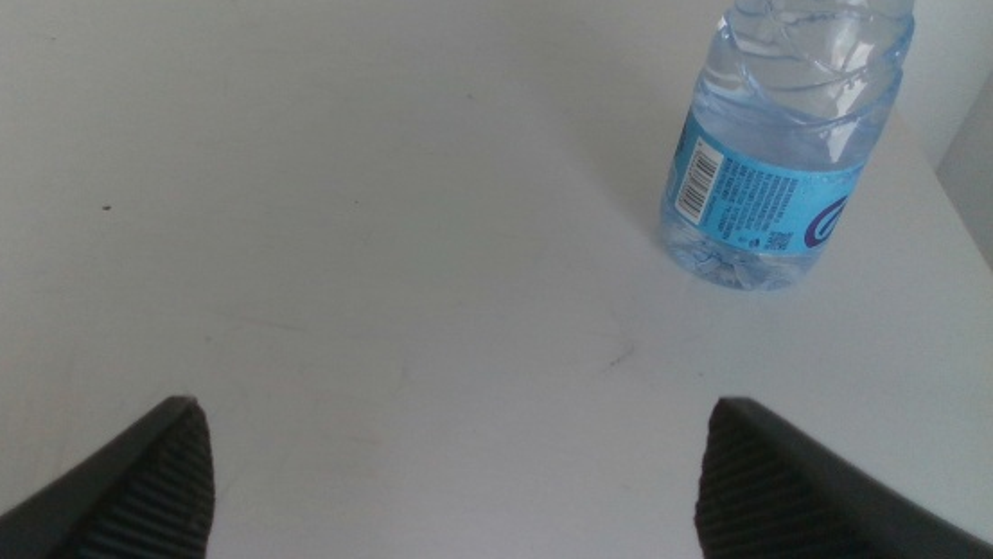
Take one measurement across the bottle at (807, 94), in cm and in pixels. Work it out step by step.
True span ~ 6.1 cm
Opposite edges: (708, 57), (884, 124)
Span in the image = sqrt((884 - 708)**2 + (124 - 57)**2) = 188 px
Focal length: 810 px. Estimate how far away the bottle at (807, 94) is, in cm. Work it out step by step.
Depth = focal length * true span / span in the image = 810 * 6.1 / 188 = 26.3 cm
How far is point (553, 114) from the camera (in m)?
0.410
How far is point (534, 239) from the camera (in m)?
0.333
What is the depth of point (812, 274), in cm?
33.0
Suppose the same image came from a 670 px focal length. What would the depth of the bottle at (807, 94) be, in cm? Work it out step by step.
Depth = focal length * true span / span in the image = 670 * 6.1 / 188 = 21.7 cm
